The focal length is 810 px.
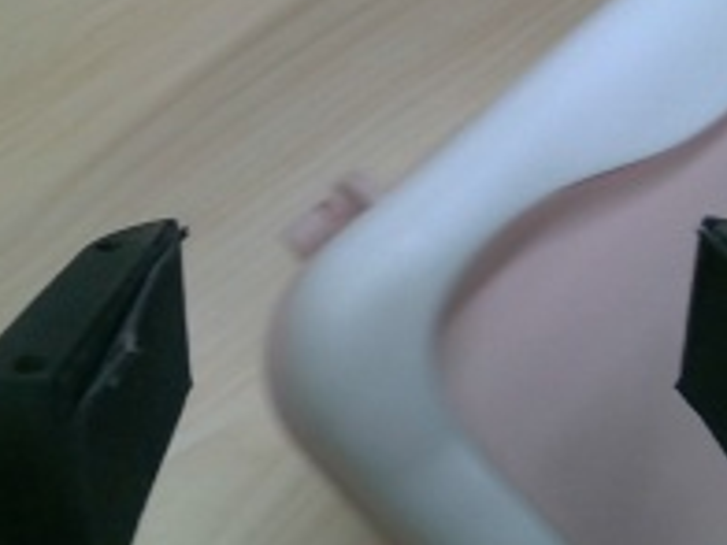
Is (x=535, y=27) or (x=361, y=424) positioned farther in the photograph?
(x=535, y=27)

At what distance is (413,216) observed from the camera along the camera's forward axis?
0.146m

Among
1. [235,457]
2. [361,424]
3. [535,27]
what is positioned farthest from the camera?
[535,27]

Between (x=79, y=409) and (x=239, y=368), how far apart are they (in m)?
0.224

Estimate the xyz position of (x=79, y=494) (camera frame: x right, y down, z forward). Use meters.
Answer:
(-0.024, 0.019, 0.070)

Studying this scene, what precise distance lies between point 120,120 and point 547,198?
0.211m

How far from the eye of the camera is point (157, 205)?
304mm

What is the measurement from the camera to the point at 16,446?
0.068m

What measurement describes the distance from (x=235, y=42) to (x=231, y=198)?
2.61 inches

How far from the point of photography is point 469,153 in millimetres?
149

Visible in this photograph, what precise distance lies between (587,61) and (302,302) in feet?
0.233

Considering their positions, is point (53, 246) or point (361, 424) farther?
point (53, 246)

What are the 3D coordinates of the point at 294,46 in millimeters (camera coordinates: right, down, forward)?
(-28, -92, 322)

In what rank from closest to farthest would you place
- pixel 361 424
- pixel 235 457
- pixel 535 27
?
pixel 361 424 → pixel 235 457 → pixel 535 27

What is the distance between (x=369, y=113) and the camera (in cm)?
31.7

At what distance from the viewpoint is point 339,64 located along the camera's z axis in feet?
1.055

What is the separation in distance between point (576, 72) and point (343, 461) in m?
0.084

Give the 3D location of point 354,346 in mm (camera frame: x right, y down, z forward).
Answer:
(-2, 13, 139)

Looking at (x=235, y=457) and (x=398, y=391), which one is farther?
(x=235, y=457)

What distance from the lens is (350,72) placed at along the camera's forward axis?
32.1 centimetres

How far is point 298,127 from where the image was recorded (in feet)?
1.031

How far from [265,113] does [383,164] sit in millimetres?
51

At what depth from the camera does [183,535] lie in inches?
10.97
